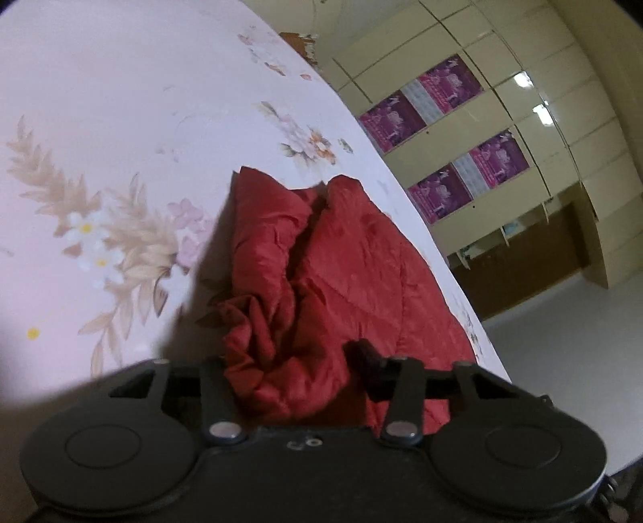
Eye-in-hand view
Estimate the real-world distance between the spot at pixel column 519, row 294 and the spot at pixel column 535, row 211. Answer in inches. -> roughly 37.8 inches
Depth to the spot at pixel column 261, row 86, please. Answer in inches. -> roughly 12.7 inches
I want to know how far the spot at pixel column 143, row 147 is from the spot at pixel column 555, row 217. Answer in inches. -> roughly 130.6 inches
